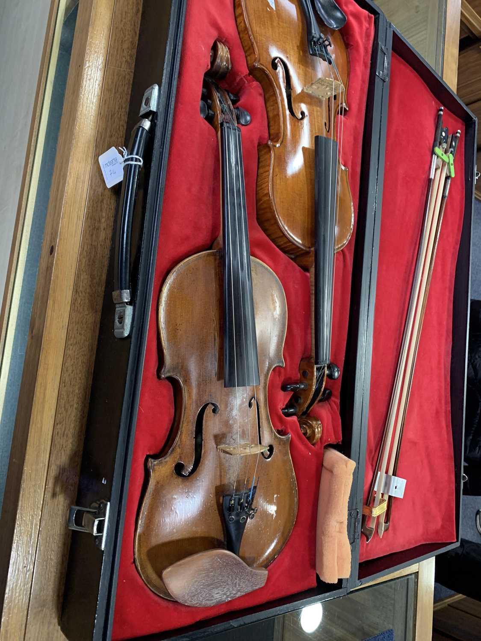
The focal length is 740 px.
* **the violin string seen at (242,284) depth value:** 72.5 cm
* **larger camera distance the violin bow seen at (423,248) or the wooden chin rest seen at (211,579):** the violin bow
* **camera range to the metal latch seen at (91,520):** 66.1 cm
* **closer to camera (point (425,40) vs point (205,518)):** point (205,518)
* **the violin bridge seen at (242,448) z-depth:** 70.5 cm
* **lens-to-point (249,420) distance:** 72.8 cm
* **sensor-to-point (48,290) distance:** 73.3 cm
